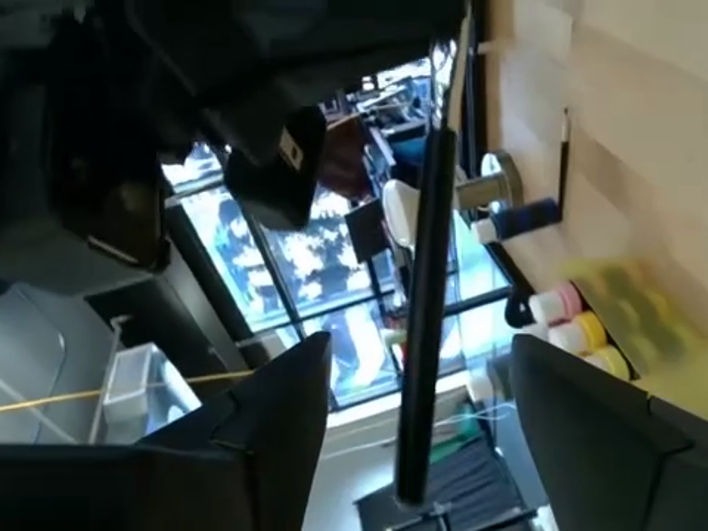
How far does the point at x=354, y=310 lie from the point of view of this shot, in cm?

Roughly 436.4 centimetres.

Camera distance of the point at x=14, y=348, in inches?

The point at x=14, y=348 sits about 111.1 inches away.

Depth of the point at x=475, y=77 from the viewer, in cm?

Somewhere near 63.7 centimetres.

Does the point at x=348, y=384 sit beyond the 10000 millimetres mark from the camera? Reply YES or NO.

NO.

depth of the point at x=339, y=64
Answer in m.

Looks like 0.141 metres.

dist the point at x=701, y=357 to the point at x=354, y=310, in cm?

Approximately 403.4 centimetres.

